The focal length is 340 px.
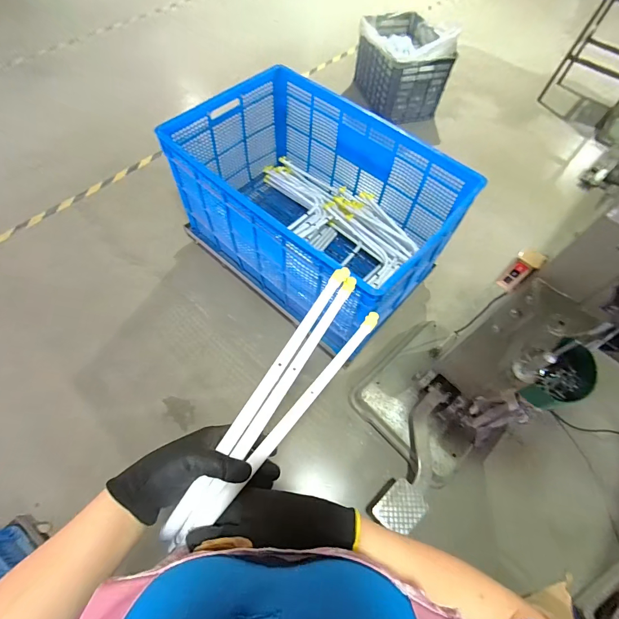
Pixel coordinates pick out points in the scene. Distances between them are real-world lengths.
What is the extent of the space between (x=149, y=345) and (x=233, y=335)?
391mm

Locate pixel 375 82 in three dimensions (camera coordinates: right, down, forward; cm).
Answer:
(45.0, -154.3, 234.1)

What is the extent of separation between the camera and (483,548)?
131.8cm

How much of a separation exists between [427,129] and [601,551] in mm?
2493

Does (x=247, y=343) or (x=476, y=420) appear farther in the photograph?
(x=247, y=343)

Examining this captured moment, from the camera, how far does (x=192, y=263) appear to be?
1.712 meters

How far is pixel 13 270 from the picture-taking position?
1.760 metres

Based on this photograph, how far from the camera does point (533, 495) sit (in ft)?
5.270

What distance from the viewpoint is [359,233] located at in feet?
5.432

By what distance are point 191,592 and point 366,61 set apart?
285.6 cm

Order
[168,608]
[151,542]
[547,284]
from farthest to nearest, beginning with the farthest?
[547,284] → [151,542] → [168,608]

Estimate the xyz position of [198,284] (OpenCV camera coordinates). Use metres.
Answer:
(-0.540, -0.122, 1.680)

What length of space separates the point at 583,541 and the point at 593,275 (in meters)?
1.458

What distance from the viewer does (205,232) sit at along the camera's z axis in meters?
1.655

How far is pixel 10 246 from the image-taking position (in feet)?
5.832

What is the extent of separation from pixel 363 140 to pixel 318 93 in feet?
0.923

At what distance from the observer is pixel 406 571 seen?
0.304 metres

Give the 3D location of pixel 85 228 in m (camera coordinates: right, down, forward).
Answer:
(-1.198, -0.433, 1.840)

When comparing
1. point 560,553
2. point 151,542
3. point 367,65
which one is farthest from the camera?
point 367,65

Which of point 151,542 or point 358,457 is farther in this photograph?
point 358,457

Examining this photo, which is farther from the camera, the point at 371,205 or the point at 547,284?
the point at 371,205

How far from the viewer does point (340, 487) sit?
140.6cm

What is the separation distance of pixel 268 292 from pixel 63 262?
1.140m
